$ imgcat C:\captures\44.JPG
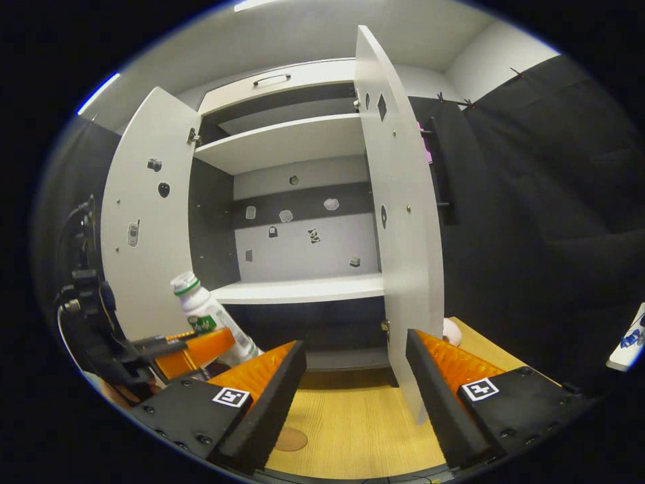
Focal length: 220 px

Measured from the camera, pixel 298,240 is 743 millimeters away.
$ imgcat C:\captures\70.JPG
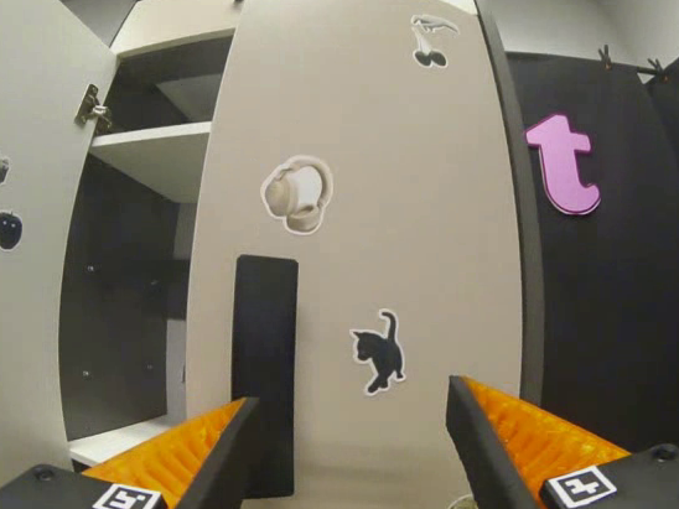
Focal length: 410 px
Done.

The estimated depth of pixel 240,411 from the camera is 138 millimeters.
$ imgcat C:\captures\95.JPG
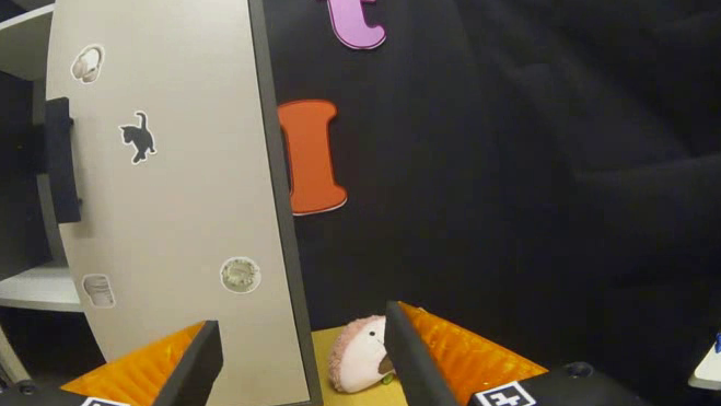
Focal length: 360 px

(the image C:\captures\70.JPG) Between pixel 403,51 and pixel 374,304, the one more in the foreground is pixel 374,304.
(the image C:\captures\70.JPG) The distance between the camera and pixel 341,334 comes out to 260 millimeters.
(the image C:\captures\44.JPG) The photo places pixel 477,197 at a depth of 807 millimeters.
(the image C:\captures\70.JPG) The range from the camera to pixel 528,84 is 843 millimeters.
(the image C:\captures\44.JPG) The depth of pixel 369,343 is 658 millimeters.
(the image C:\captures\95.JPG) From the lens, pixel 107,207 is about 283 millimeters away.
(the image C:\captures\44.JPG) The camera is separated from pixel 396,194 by 269 millimeters.
